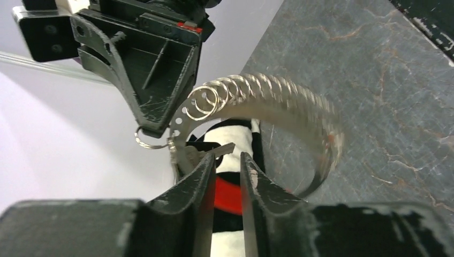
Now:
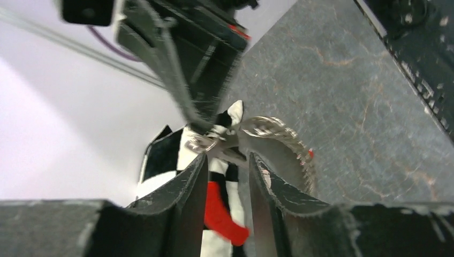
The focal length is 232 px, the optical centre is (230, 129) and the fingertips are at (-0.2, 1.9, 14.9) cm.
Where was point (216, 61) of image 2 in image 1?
[172, 62]
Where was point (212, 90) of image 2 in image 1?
[167, 91]
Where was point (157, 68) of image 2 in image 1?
[116, 82]
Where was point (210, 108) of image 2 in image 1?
[159, 109]
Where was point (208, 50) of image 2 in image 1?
[160, 52]
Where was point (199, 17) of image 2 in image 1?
[145, 24]
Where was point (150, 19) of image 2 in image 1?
[99, 37]
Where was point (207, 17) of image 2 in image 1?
[152, 21]
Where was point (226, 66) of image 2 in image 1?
[182, 64]
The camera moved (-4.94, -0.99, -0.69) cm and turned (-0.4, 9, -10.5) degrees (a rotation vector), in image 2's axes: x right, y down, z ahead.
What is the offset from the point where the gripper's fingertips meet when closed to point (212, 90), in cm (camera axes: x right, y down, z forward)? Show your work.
Match in image 1: (167, 91)
Lens distortion: small
With the camera's turn undone = (167, 91) rotated by (0.4, -9, 10.5) degrees = (135, 72)
Parallax in x = 135 - 212 = -77 px
Pixels from centre = 135 - 230 = -95 px
Depth = (focal length * move right - pixels from centre * move ahead) / parallax = (232 * (-4.94) - (-95) * (-0.69)) / (-77) = (-1146.08 - 65.55) / (-77) = -1211.63 / (-77) = 15.7 cm
Right of the camera = (x - centre x) * depth / focal length = (212 - 230) * 15.7 / 232 = -1.2 cm
Down from the camera = (y - centre y) * depth / focal length = (90 - 129) * 15.7 / 232 = -2.6 cm
From the fingertips = (right, down, depth) - fingertips = (-1.2, -2.6, 15.7) - (-0.2, 1.9, 14.9) = (-1.0, -4.5, 0.8) cm
Between the fingers? no
